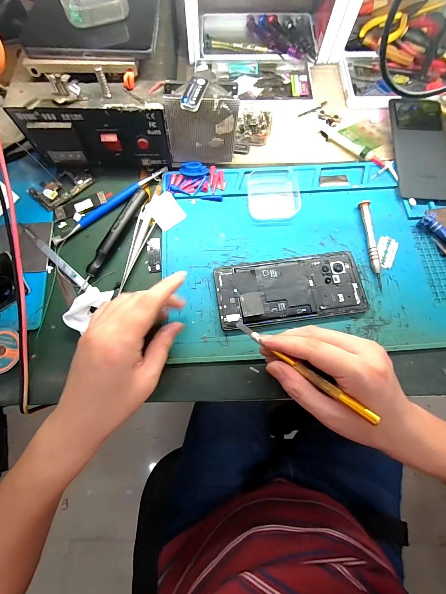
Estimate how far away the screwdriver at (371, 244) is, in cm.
30.1
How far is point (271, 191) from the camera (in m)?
0.32
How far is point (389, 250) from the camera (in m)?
0.30
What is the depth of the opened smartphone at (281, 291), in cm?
28.4
